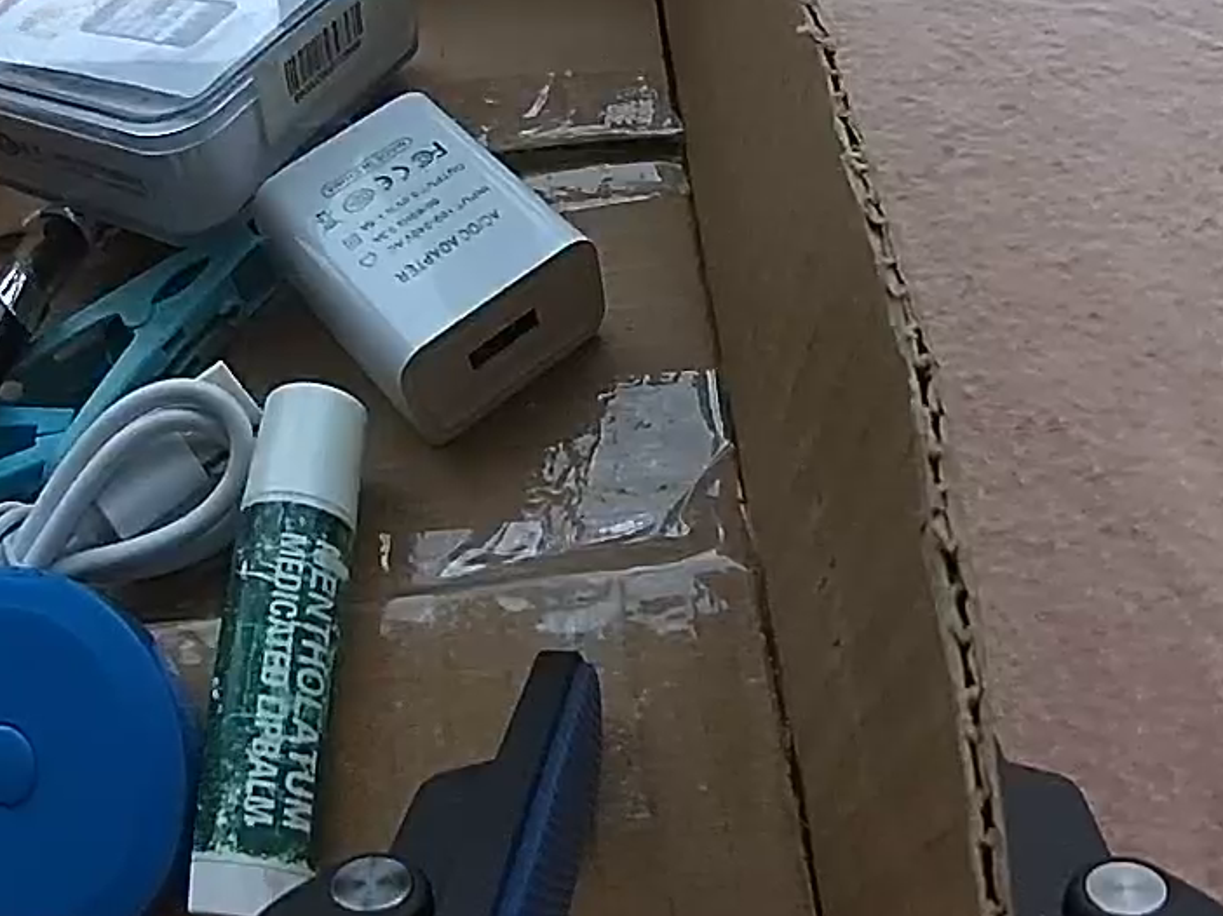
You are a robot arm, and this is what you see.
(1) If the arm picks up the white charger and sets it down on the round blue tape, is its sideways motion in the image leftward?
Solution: Yes
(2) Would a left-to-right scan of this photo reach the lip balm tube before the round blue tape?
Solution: No
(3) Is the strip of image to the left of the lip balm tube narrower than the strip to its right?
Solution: Yes
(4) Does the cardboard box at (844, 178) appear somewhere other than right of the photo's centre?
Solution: No
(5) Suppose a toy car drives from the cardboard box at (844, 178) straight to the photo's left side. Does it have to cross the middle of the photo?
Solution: Yes
